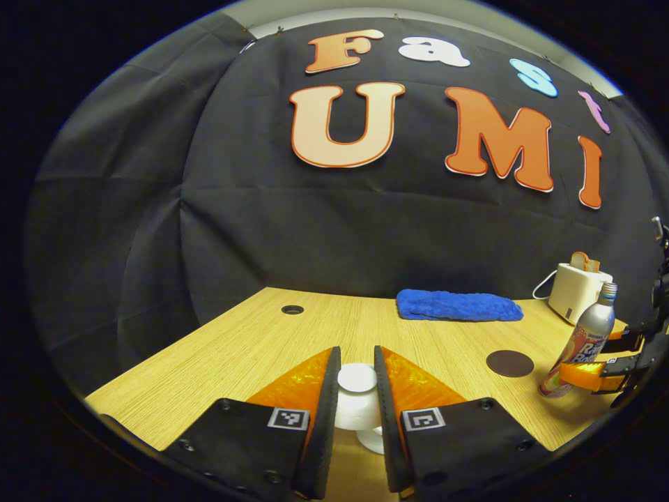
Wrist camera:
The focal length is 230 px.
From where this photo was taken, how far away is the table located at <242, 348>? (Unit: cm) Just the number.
34.9
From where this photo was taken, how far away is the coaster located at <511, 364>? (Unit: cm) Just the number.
24.7
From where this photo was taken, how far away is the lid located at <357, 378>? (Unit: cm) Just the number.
10.4
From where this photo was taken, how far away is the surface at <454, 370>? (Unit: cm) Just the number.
27.8
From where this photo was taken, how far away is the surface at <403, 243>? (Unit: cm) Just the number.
60.7
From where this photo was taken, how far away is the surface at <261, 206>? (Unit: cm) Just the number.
68.2
